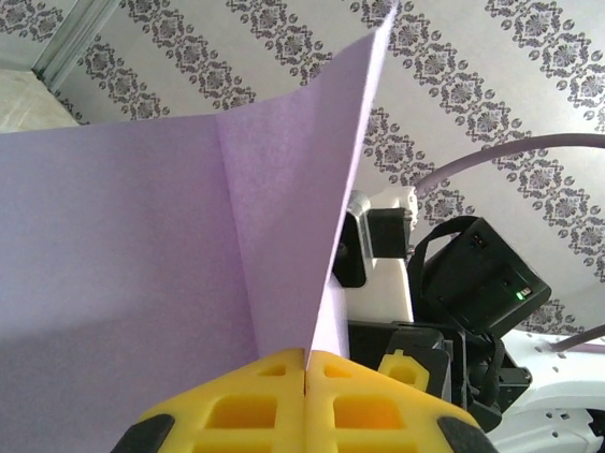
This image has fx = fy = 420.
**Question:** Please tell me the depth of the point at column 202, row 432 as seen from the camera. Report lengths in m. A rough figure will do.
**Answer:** about 0.06 meters

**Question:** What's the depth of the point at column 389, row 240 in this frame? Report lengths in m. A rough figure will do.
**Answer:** about 0.20 meters

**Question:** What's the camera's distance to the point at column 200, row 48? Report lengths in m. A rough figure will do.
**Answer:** about 0.71 meters

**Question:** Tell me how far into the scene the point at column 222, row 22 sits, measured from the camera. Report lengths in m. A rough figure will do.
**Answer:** about 0.69 meters

